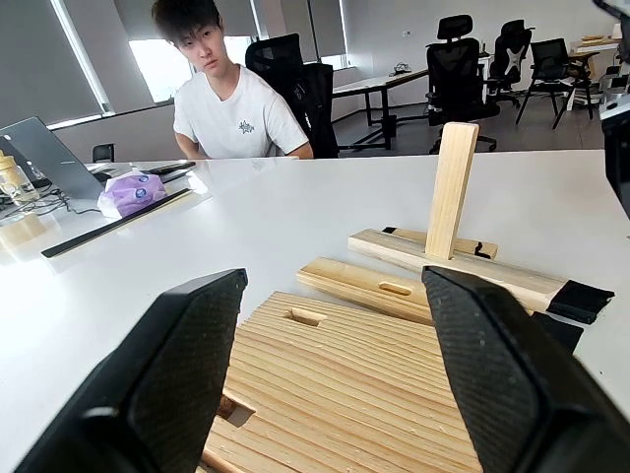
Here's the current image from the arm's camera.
**Question:** Locate any board with one point.
**Answer:** (345, 385)

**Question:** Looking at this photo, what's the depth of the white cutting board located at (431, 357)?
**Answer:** not in this picture

